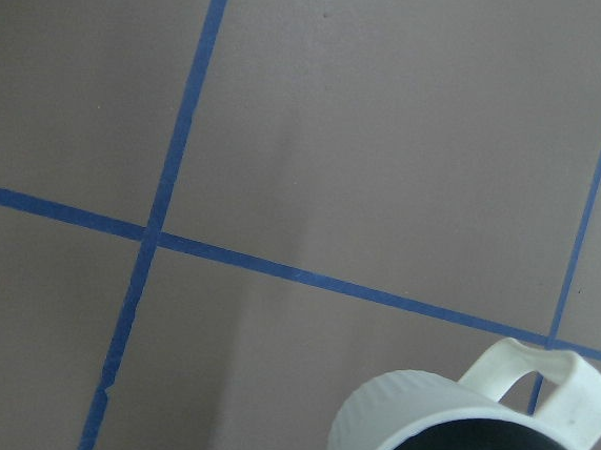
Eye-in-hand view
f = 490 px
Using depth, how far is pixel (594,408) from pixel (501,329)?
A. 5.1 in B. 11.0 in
B
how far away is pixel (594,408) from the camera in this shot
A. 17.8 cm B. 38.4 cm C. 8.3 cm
A
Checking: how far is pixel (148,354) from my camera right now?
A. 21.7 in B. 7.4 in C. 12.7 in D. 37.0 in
C
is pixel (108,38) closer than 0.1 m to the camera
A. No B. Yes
A
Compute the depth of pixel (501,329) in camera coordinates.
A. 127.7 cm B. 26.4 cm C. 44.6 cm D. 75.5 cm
C
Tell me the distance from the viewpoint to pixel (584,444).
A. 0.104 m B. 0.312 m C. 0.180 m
C
